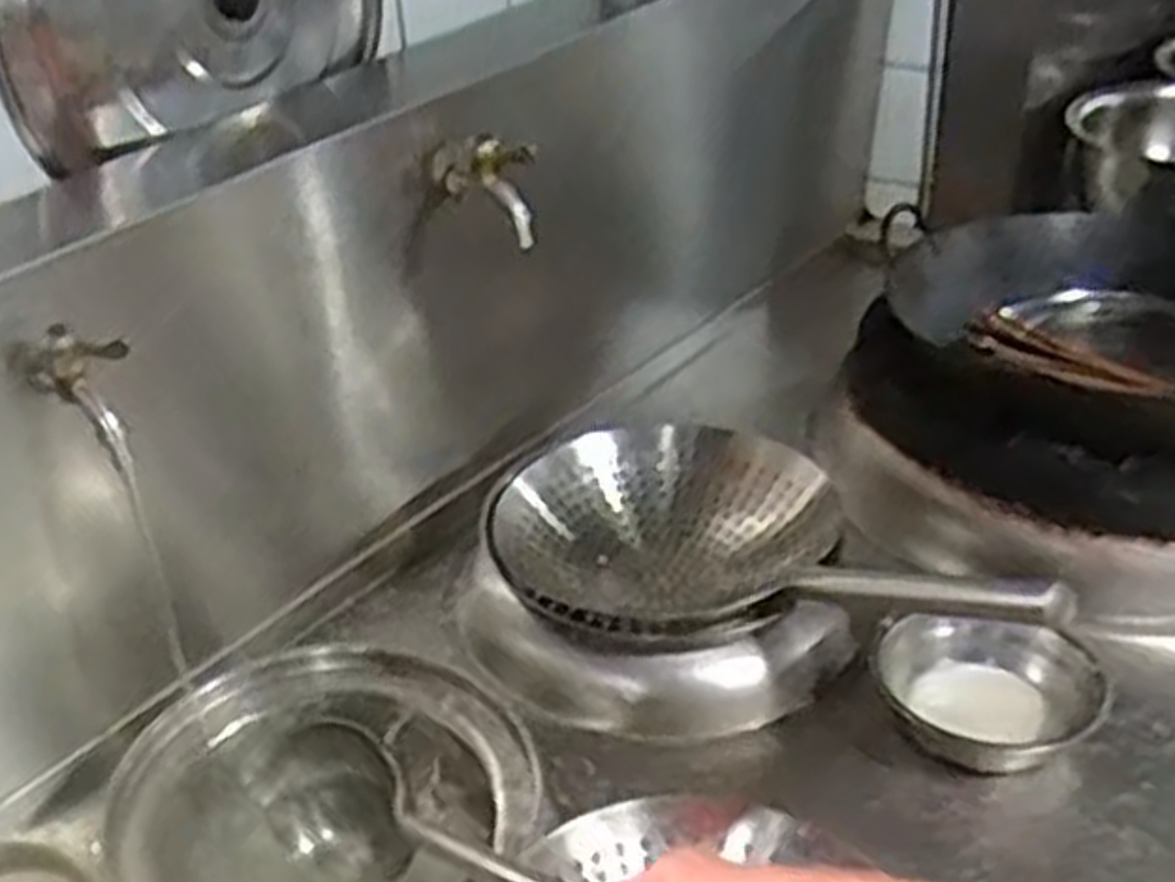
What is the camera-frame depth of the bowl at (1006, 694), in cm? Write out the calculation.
Edge pixels: (870, 673), (1112, 700)
Real span parallel to the image plane ~ 19.5 cm
Span in the image = sqrt((1112 - 870)**2 + (700 - 673)**2) = 244 px
Focal length ~ 1360 px
Depth = focal length * real span / span in the image = 1360 * 19.5 / 244 = 108.7 cm
